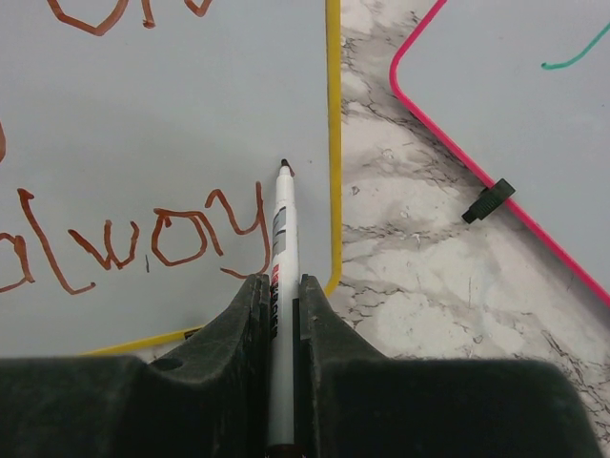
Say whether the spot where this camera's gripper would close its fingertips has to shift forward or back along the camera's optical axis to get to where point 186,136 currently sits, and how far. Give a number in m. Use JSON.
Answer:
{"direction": "forward", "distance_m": 0.029}

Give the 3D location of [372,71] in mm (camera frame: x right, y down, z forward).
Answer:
(59, -138, 363)

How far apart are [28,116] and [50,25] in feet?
0.118

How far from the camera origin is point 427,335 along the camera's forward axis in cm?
28.2

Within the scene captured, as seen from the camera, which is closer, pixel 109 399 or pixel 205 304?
pixel 109 399

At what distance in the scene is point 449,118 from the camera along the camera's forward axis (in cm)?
31.2

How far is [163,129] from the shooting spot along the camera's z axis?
174mm

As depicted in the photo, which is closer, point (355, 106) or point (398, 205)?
point (398, 205)

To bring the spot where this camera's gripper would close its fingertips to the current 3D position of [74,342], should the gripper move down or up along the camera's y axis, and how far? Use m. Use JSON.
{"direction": "down", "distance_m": 0.041}

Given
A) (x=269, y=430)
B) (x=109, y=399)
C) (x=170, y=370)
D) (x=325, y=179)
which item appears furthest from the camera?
(x=325, y=179)

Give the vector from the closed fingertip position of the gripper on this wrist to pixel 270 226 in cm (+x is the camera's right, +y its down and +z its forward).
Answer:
(-1.2, -2.1, 6.4)

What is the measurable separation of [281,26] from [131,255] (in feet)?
0.414

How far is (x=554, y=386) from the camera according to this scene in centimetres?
3.2

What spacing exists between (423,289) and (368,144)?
0.402 feet

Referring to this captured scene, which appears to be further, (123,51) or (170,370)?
(123,51)

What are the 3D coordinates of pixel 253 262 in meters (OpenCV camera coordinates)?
(-0.028, 0.018, 0.223)

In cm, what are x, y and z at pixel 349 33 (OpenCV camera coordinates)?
(4.0, -17.8, 37.7)

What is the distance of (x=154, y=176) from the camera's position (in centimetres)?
18.4

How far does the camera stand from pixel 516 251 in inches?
12.35

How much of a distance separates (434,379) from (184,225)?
7.15 inches

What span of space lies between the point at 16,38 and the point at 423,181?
26.9 cm

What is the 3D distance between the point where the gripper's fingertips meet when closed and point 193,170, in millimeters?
74

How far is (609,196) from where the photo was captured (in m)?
0.267

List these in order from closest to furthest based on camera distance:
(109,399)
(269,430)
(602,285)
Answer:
(109,399)
(269,430)
(602,285)

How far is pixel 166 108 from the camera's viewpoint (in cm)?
16.9

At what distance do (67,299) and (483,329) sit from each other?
0.856 feet

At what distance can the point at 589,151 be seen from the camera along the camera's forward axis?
26.9 cm
